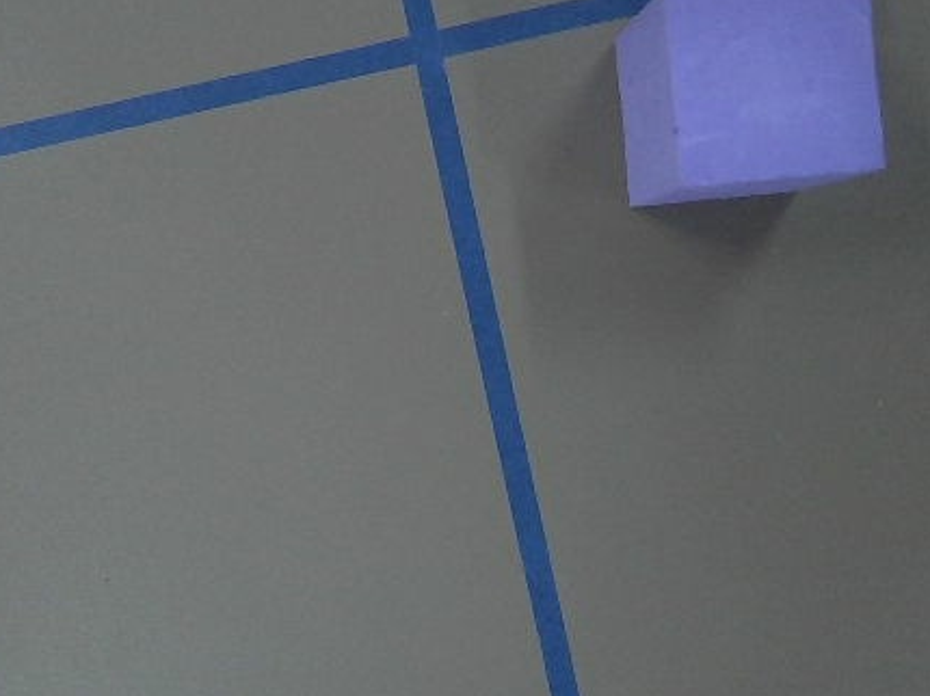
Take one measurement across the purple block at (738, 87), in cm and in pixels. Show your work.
True size ~ 8.1 cm
Edges: (621, 98), (879, 74)
Apparent size = sqrt((879 - 621)**2 + (98 - 74)**2) = 259 px
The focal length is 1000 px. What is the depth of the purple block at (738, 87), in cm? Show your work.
Depth = focal length * true size / apparent size = 1000 * 8.1 / 259 = 31.3 cm
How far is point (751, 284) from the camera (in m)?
0.361
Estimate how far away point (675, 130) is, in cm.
29.5
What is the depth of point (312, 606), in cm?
37.0
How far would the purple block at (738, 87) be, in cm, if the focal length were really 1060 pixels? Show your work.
Depth = focal length * true size / apparent size = 1060 * 8.1 / 259 = 33.2 cm
